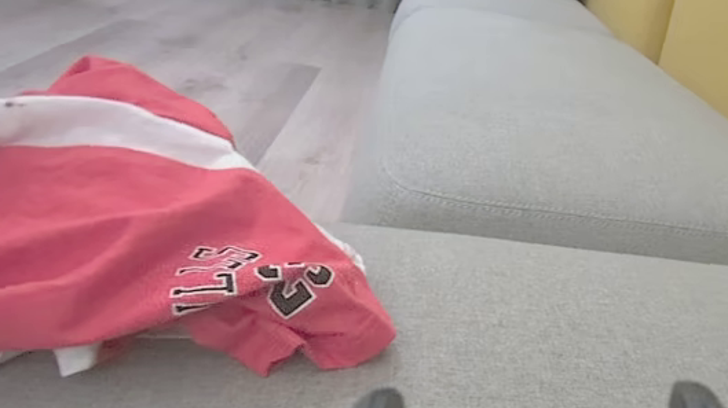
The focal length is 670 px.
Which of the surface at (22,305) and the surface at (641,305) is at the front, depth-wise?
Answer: surface at (22,305)
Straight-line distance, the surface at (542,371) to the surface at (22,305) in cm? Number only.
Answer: 21.0
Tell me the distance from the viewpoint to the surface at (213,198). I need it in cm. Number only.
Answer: 31.3
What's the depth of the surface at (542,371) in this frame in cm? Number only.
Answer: 30.6
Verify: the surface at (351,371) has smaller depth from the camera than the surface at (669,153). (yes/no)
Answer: Yes.
